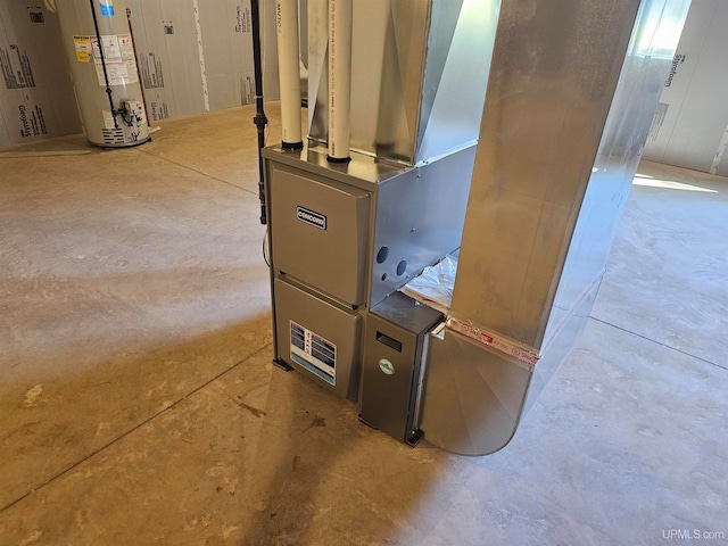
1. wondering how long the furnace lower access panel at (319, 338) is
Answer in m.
0.47 m
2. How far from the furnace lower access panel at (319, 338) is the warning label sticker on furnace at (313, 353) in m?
0.09 m
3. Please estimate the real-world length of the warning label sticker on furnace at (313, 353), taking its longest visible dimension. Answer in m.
0.27 m
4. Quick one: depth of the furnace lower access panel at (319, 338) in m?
2.16 m
